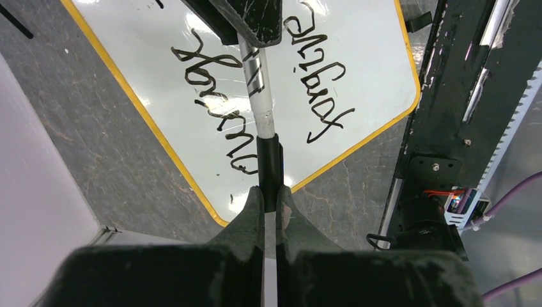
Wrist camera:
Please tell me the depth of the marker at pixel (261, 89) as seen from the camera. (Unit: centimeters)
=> about 11.5 cm
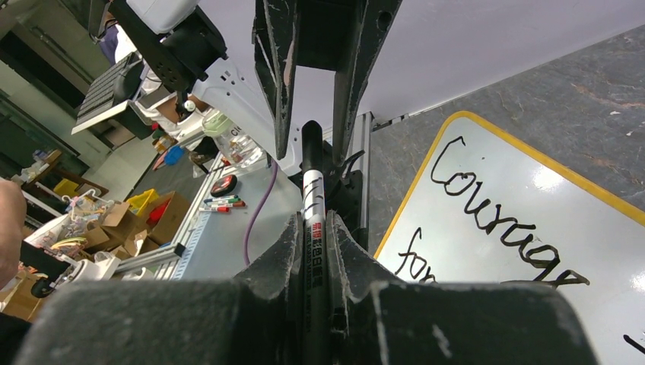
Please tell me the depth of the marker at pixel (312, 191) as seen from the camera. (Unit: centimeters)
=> about 15.5 cm
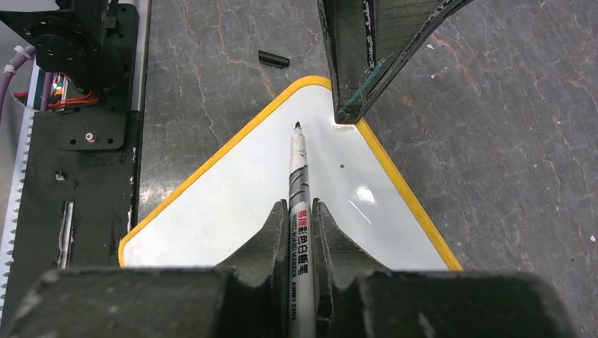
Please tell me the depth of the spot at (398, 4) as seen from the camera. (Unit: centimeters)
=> about 15.6 cm
